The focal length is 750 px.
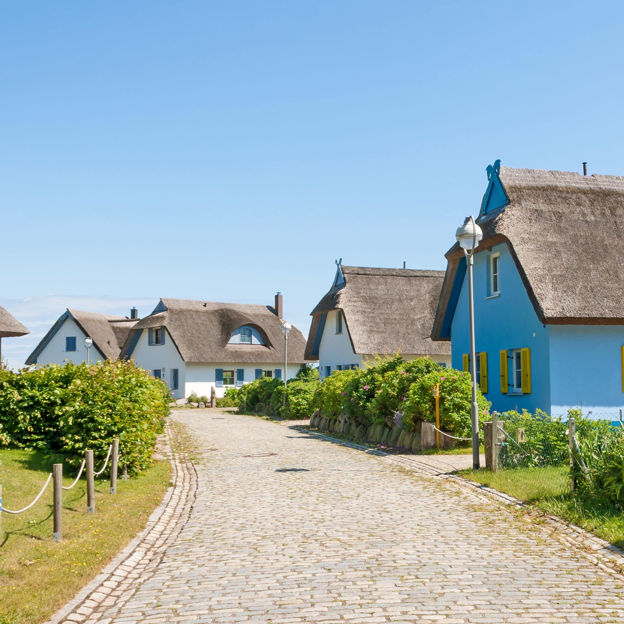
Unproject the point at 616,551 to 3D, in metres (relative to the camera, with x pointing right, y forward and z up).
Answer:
(3.34, 8.26, -2.63)

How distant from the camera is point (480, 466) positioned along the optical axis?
47.9 ft

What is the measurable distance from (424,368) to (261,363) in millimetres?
30289

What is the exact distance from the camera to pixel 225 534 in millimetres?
9490

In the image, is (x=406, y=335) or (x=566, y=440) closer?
(x=566, y=440)

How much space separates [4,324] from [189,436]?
7579mm

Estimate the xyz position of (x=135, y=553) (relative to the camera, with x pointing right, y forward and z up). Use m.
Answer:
(-2.06, 8.65, -2.83)

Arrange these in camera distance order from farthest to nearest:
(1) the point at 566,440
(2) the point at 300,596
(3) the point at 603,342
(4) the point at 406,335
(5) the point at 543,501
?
1. (4) the point at 406,335
2. (3) the point at 603,342
3. (1) the point at 566,440
4. (5) the point at 543,501
5. (2) the point at 300,596

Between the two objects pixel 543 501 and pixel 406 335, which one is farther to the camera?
pixel 406 335

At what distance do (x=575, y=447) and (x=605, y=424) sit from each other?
134cm

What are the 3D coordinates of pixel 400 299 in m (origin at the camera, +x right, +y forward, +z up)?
(4.39, 37.41, 0.61)

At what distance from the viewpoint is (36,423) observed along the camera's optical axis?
14968 millimetres

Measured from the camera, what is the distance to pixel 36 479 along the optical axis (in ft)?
41.4

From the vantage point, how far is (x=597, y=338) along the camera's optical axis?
793 inches

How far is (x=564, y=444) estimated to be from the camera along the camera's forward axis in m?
13.5

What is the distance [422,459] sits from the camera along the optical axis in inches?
655

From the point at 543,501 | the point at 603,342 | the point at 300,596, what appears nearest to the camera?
the point at 300,596

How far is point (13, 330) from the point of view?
25.0 m

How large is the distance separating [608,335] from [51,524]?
51.6ft

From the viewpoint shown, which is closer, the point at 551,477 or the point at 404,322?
the point at 551,477

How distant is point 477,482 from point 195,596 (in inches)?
300

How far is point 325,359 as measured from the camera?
40.3 m

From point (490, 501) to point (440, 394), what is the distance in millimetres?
6466
